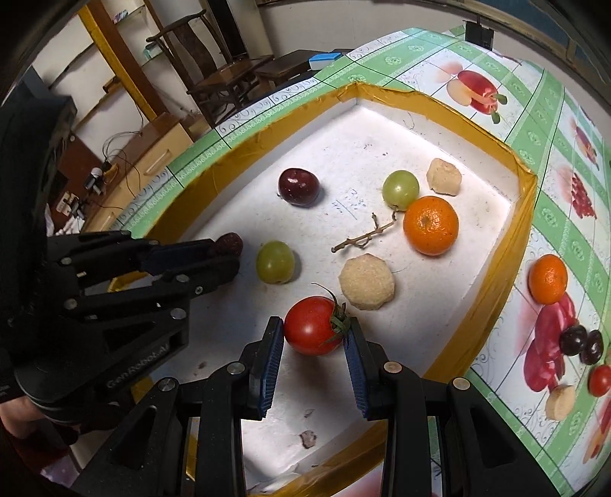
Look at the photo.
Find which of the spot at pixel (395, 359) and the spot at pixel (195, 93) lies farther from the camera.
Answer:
spot at pixel (195, 93)
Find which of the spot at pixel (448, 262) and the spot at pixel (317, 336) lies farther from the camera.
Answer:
spot at pixel (448, 262)
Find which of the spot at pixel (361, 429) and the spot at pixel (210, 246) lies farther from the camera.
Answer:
spot at pixel (210, 246)
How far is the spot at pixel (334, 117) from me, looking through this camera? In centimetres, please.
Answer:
19.6
